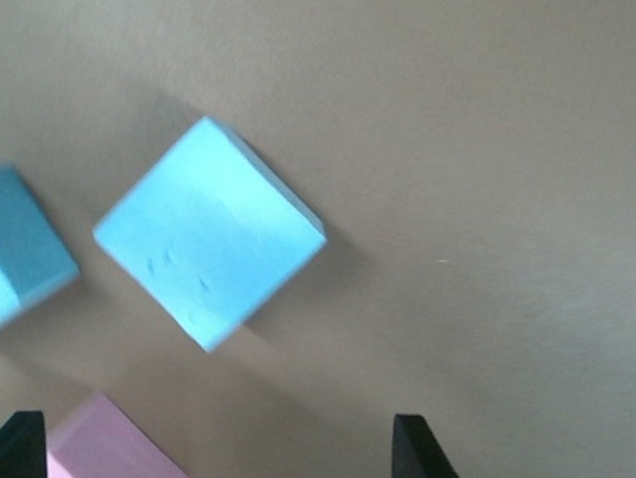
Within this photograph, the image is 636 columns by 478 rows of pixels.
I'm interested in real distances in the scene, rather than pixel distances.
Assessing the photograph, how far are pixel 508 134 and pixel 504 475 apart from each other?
15.6cm

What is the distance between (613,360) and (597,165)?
8.7cm

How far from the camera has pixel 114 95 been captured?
253 millimetres

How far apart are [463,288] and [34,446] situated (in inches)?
7.46

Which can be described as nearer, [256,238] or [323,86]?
[256,238]

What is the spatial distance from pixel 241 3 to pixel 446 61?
0.091 metres

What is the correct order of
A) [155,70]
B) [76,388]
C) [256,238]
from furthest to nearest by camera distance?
1. [76,388]
2. [155,70]
3. [256,238]

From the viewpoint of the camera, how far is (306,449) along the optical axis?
11.01 inches

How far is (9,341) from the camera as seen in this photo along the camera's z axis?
269 mm

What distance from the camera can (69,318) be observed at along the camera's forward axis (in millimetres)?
268

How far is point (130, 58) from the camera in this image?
0.251m

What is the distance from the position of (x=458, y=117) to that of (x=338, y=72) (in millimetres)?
55

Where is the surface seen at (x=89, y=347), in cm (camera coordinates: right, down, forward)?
(-10.8, 5.2, 27.0)

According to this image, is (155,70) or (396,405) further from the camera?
(396,405)

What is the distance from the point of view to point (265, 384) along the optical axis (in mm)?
275

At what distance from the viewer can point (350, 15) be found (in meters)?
0.251

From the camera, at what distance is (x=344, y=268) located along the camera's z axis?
0.267m

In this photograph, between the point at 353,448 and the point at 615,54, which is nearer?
the point at 615,54

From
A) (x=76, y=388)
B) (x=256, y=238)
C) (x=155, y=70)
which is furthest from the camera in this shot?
(x=76, y=388)

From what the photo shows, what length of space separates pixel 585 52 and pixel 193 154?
171 mm

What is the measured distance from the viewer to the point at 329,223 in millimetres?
264

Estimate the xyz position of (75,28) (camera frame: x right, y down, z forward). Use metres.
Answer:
(-0.107, -0.093, 0.248)

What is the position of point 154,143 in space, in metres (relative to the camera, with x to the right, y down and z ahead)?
(-0.073, -0.043, 0.257)
